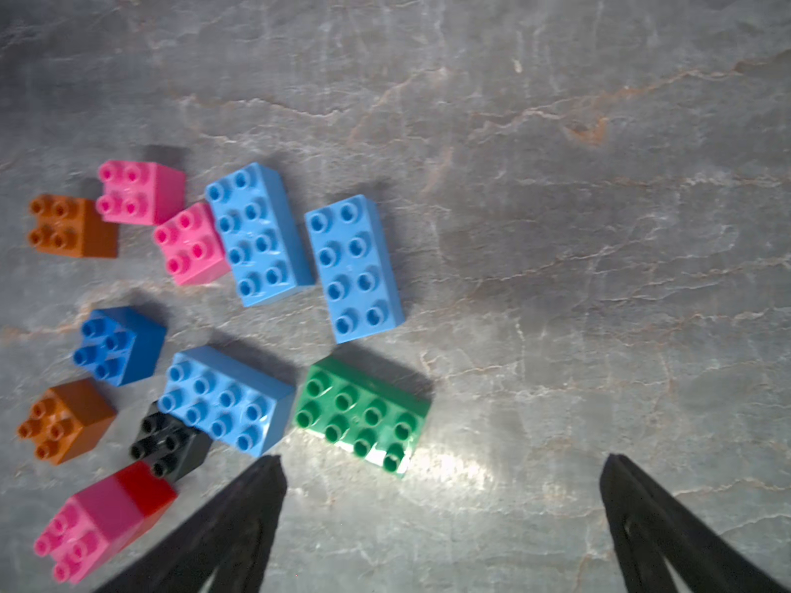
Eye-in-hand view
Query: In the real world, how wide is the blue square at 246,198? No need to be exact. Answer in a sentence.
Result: I'd put it at 37 millimeters.
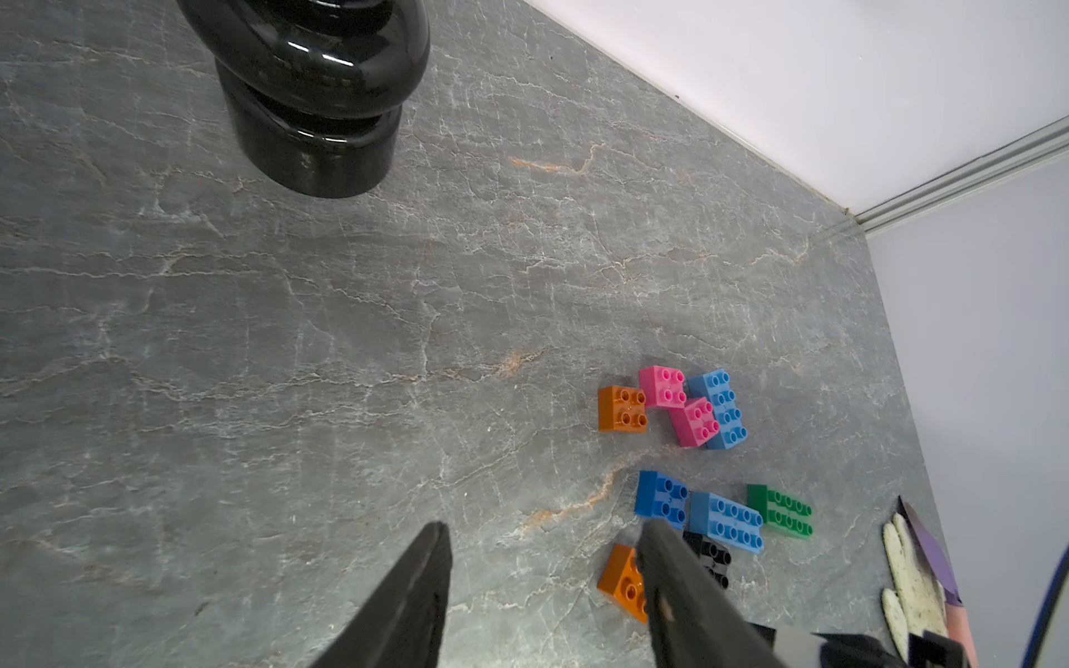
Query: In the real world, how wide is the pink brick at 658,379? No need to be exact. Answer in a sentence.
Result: I'd put it at 36 millimeters.
